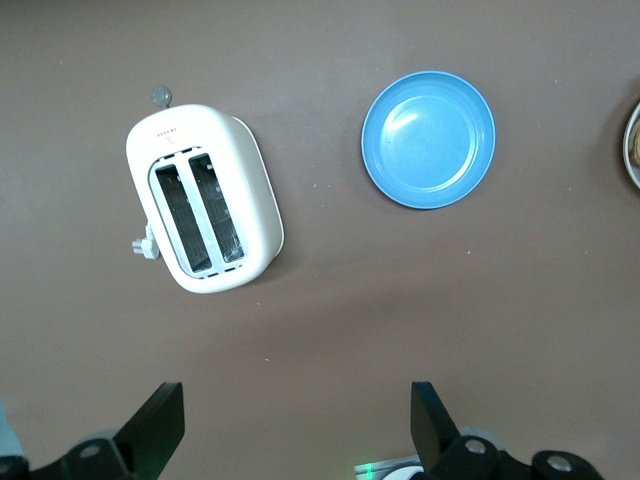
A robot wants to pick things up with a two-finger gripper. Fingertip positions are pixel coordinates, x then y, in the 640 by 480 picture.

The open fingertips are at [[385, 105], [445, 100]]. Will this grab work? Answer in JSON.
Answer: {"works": false, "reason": "too_narrow"}

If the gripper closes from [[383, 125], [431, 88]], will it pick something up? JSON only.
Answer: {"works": false, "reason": "too_narrow"}

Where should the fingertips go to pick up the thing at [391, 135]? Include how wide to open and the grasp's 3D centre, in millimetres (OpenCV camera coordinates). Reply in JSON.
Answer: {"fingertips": [[408, 72], [422, 132]], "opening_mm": 90, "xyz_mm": [139, -212, 579]}

